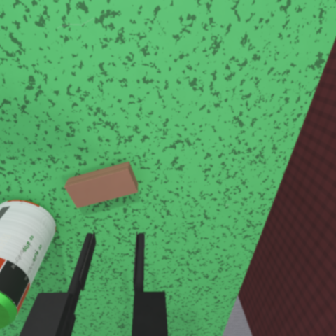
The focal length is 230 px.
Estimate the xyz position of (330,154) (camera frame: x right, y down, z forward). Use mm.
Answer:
(402, -34, 594)

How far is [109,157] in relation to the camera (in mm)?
241

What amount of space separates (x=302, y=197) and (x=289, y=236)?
0.461 ft

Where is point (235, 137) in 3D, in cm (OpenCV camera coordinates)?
(7.0, -3.2, 24.3)

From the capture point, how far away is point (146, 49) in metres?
0.194

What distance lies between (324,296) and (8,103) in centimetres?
77.9

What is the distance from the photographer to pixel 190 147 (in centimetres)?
24.4

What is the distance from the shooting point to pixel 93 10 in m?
0.176

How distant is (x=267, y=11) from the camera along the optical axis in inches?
7.46

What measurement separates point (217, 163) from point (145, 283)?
230mm

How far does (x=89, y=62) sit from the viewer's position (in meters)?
0.194

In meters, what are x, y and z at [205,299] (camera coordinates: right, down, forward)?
(0.063, 0.222, 0.389)

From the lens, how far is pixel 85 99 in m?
0.209

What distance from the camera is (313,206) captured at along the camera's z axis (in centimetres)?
64.8

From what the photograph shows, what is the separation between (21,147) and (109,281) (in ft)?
0.777

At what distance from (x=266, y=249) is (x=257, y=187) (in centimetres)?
70.9

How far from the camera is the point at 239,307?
6.691 ft
